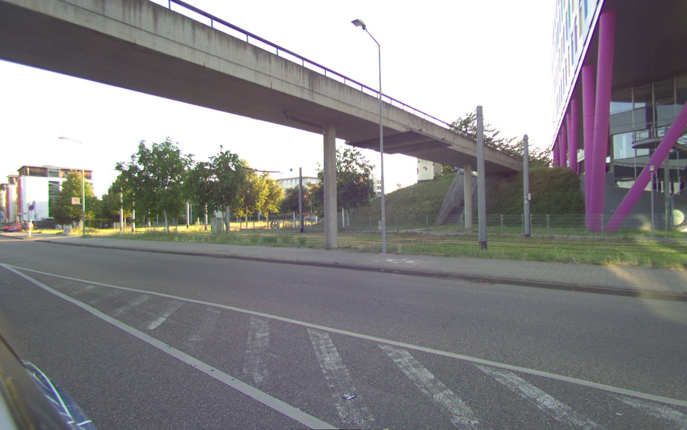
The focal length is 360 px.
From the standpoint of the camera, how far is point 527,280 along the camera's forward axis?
27.4 feet

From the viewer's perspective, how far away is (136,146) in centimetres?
2851

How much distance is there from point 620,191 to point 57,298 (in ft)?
124

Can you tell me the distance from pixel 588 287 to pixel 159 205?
85.9 feet

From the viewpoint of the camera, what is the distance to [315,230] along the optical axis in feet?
129

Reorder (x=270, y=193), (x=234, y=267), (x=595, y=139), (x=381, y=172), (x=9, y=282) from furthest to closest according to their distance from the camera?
(x=270, y=193), (x=595, y=139), (x=381, y=172), (x=234, y=267), (x=9, y=282)

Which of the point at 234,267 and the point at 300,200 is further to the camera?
the point at 300,200

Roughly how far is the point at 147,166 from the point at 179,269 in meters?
20.5

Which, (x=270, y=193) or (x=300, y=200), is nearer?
(x=300, y=200)

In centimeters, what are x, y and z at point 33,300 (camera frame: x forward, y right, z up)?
(669, -570, -158)

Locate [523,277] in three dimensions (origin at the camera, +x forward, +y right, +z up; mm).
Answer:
(8618, 4476, -1503)

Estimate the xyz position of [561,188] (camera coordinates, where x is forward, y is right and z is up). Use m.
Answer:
(33.02, 20.66, 2.29)

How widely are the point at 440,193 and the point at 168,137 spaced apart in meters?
29.0

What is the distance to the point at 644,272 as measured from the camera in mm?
8826

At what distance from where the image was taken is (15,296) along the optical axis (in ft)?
23.6

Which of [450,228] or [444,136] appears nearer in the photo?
[444,136]

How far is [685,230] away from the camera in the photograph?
22916 millimetres

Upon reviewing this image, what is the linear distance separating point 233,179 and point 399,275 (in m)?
17.0

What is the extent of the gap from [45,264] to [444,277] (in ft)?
45.1

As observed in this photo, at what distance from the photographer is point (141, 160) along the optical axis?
28.0m

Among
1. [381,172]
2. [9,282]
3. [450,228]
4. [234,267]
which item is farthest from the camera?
[450,228]

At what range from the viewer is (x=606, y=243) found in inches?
728

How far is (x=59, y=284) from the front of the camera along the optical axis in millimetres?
8507
